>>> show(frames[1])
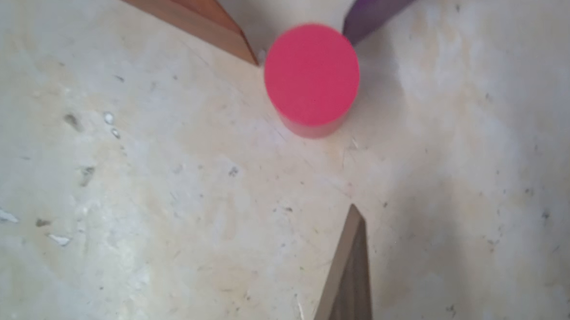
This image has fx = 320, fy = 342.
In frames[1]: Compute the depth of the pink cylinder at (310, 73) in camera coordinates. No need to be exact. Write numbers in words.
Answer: eleven centimetres
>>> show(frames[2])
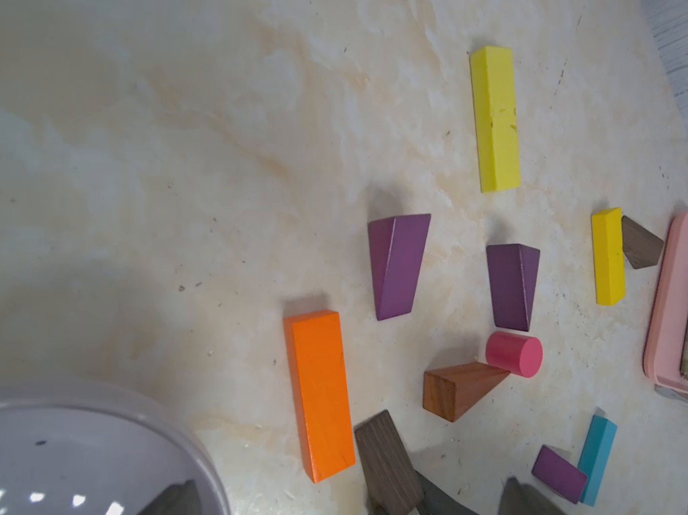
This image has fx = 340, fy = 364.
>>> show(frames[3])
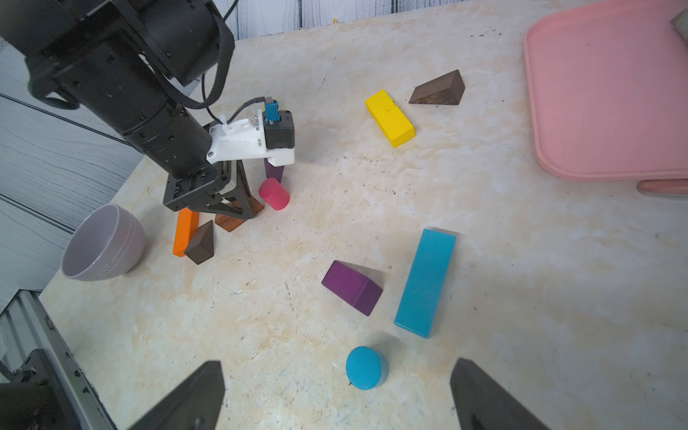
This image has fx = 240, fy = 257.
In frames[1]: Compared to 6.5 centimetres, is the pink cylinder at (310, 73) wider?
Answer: no
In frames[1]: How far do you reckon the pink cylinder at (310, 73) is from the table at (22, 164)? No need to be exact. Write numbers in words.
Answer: twelve centimetres
